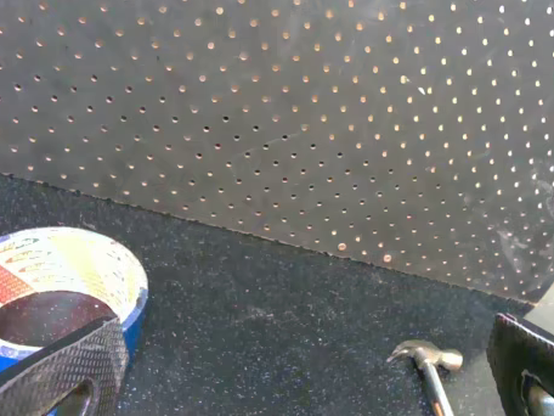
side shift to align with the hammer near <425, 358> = Right: 0.089 m.
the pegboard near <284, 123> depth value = 0.330 m.
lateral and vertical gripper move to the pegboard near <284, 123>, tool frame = Left: 0.024 m, then down: 0.027 m.
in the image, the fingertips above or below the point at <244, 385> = Above.
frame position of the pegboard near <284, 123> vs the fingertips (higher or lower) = Higher.
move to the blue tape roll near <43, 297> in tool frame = Left: 0.169 m, then down: 0.097 m, then forward: 0.114 m.
